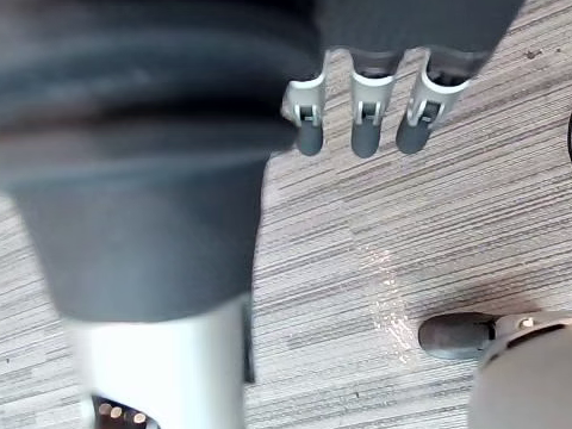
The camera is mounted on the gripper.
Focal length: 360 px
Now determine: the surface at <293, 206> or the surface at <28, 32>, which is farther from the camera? surface at <293, 206>
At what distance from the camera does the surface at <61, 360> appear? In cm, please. 82.2
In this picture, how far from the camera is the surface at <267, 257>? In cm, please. 68.2
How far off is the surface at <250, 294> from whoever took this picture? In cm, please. 6.8
